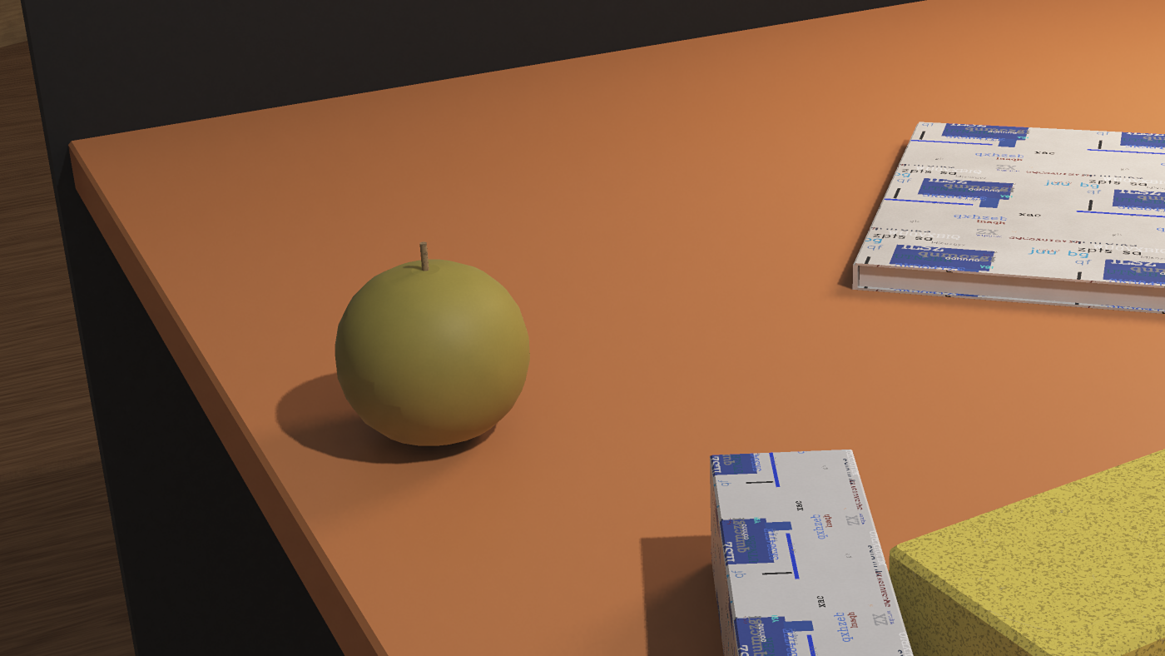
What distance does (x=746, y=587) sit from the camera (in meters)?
0.49

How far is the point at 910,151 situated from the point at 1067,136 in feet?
0.27

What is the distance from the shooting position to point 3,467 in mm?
2060

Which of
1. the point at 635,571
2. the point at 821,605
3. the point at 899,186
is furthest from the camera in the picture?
the point at 899,186

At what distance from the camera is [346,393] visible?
25.15 inches

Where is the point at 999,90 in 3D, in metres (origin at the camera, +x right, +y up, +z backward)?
(0.237, 0.135, -1.020)

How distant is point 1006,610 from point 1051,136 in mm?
478

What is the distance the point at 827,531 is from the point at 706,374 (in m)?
0.19

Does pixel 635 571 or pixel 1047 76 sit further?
pixel 1047 76

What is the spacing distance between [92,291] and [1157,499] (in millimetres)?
698

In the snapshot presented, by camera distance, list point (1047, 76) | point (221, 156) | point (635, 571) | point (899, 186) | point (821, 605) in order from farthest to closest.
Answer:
point (1047, 76) → point (221, 156) → point (899, 186) → point (635, 571) → point (821, 605)

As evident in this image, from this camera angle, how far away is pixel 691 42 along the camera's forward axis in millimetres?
1143

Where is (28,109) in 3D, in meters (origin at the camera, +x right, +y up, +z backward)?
(-1.042, 0.411, -3.374)

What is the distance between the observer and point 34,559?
6.134 feet

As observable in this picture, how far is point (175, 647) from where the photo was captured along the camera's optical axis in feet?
3.79

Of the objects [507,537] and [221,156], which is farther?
[221,156]

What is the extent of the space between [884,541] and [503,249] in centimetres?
30.3

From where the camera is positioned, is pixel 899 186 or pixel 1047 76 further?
pixel 1047 76

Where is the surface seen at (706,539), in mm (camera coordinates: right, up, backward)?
(41, -69, -586)

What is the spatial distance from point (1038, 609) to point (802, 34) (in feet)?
2.37

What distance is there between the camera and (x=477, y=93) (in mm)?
1060

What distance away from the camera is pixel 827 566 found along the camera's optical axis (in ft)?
1.62

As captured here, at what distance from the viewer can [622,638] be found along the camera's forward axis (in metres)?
0.54
